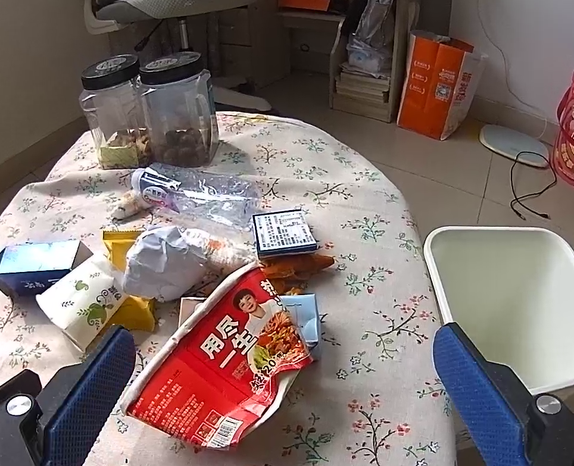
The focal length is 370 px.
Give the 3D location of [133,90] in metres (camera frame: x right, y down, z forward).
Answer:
(-0.221, -0.205, 0.468)

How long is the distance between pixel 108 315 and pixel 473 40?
1.434 m

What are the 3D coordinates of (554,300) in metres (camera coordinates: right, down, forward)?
(0.366, 0.095, 0.401)

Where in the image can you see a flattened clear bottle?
[197, 196]

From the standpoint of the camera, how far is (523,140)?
113.4 cm

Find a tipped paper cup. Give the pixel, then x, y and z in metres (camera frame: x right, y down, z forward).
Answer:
(81, 306), at (-0.181, 0.065, 0.285)

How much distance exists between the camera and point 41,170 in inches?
43.52

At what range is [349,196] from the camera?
47.0 cm

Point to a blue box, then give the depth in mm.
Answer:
(40, 267), 319 mm

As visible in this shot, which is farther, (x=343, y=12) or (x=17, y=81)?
(x=343, y=12)

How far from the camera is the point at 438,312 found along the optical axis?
337 millimetres

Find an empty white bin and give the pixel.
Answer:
(522, 309)

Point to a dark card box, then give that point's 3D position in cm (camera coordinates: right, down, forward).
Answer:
[287,231], at (0.0, -0.1, 37.5)

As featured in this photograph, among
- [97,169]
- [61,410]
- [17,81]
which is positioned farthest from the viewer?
[17,81]

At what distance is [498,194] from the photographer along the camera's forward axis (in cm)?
91.8

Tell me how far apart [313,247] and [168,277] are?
0.456 ft

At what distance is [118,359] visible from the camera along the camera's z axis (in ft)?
0.329

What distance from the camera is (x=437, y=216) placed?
860 millimetres

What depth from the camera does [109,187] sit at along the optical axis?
1.655ft

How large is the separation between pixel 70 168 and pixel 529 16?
145.8 cm

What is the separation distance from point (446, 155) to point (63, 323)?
111.3 cm

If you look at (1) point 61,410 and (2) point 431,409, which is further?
(2) point 431,409

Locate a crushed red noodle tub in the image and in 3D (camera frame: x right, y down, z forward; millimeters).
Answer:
[227,362], at (-43, 94, 251)
